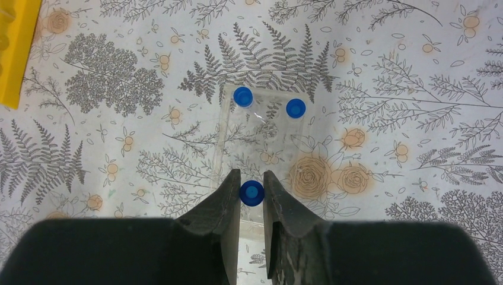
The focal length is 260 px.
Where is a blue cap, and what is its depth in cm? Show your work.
Position in the image: (252, 189)
Edges: (252, 180), (252, 206)
Apparent size = 206 - 180 = 26 px
True size ~ 1.3 cm
Distance from the camera = focal length * true size / apparent size = 260 * 1.3 / 26 = 13.0 cm
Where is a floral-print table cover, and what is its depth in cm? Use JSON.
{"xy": [109, 135], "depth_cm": 28.3}
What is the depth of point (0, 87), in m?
0.288
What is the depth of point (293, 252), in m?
0.049
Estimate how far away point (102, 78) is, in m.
0.285
